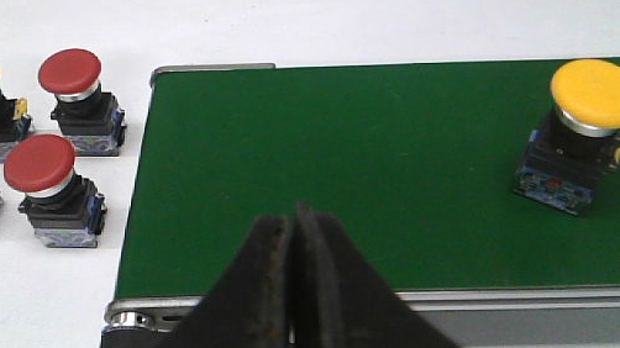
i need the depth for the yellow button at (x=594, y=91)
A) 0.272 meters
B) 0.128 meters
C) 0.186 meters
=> A) 0.272 meters
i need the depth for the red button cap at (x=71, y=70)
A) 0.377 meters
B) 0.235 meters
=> A) 0.377 meters
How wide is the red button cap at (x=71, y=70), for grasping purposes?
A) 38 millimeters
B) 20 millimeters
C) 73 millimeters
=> A) 38 millimeters
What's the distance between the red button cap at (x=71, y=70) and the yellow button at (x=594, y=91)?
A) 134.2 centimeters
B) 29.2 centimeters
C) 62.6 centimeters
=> B) 29.2 centimeters
